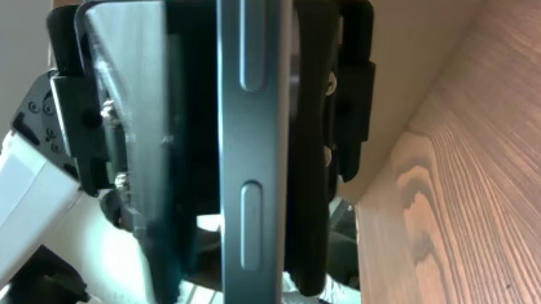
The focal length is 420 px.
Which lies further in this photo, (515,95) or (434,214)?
(434,214)

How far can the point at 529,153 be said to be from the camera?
16.66 inches

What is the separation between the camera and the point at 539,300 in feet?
1.10

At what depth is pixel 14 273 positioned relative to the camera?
1.041 ft

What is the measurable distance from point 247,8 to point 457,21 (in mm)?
753

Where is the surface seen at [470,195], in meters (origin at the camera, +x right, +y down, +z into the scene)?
(0.232, 0.052, 0.494)

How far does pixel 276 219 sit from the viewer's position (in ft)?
0.20

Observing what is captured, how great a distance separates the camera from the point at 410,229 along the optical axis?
0.60 m

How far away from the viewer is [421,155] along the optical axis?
26.71 inches

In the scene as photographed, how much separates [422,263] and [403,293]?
50 mm

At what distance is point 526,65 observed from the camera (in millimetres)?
498

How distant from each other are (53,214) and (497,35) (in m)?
0.59

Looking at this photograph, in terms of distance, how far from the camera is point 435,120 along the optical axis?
0.68 meters

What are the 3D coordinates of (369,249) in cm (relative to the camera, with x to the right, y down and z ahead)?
(17.1, 17.0, 72.9)

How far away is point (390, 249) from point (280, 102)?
0.64 metres

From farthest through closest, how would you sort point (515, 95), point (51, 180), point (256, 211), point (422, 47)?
point (422, 47), point (515, 95), point (51, 180), point (256, 211)

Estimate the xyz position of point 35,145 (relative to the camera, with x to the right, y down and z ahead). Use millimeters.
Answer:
(-146, -4, 254)

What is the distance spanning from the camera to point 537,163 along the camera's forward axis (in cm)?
40.6

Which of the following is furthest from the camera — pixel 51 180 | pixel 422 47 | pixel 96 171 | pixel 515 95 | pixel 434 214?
pixel 422 47

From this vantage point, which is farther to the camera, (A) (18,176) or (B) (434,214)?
(B) (434,214)

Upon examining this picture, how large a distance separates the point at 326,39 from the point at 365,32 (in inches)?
1.46

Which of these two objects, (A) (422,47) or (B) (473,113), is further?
(A) (422,47)

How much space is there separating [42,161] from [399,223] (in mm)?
535
